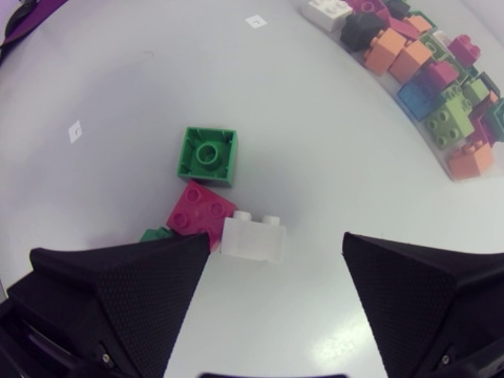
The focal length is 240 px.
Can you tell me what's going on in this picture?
A gripper with two dark fingers is over a white surface with a few toy bricks between and just beyond its fingers, and a pile of colourful bricks sits in the upper right corner.

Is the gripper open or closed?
Open

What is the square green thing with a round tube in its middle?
An upside-down toy building brick

Work out how long the white brick near (x=252, y=236) is. Measure in centimetres. Leave out the unit.
3.1

What's the z-distance of the green brick near (x=208, y=155) from the camera in centimetres? Leave out the unit.
14.6

Across, is the white brick near (x=252, y=236) bigger than 4 centimeters?
no

